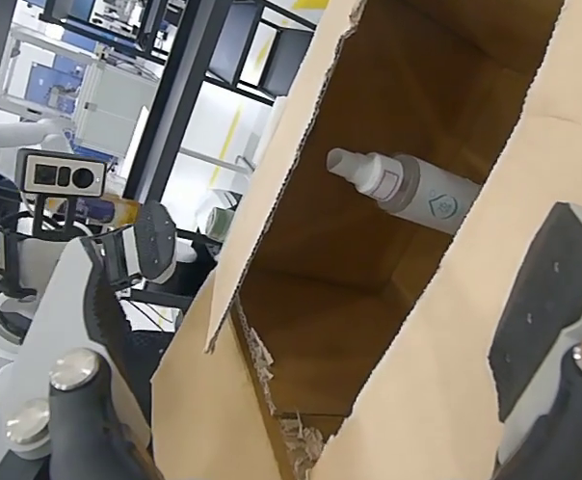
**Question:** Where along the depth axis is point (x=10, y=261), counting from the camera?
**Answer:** 33.5 centimeters

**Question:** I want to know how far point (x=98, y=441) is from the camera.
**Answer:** 7.7 centimeters

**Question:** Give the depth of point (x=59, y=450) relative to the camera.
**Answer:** 7.7 centimeters

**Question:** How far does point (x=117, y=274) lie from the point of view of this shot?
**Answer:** 37.5 centimeters

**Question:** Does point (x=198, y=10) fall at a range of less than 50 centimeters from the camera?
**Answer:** no

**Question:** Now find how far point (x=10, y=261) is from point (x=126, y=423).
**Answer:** 29.8 centimeters

